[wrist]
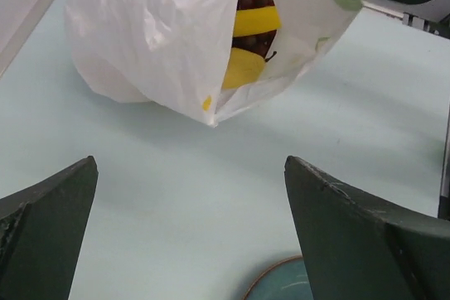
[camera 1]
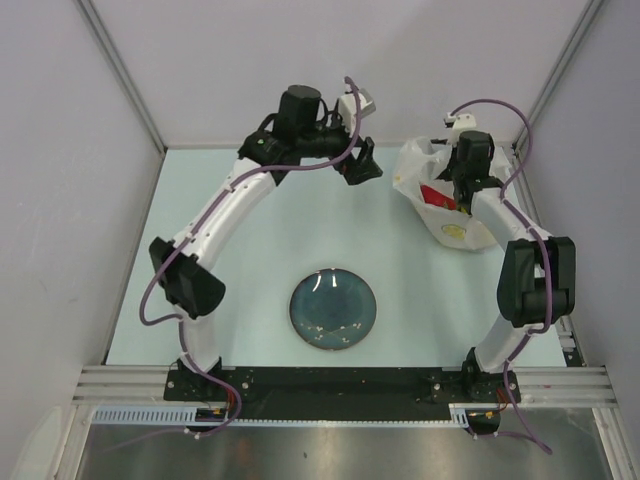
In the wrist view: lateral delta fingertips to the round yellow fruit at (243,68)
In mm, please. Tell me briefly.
Estimate: 75 mm to the right.

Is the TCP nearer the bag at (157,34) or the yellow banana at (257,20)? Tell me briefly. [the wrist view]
Go with the bag.

